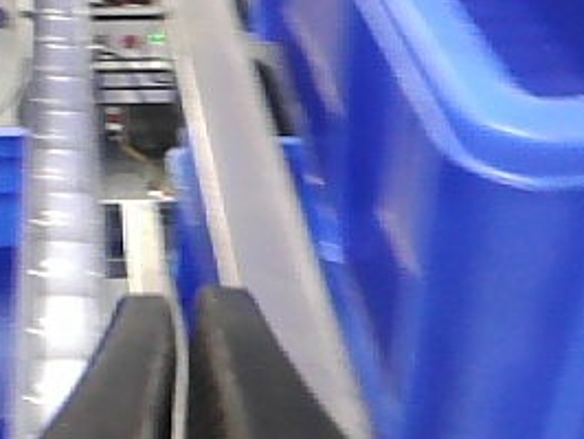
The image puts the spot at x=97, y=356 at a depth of 0.10 metres.
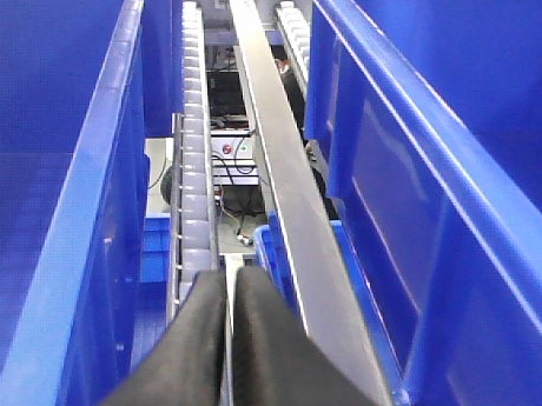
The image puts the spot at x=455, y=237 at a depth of 0.25 metres.
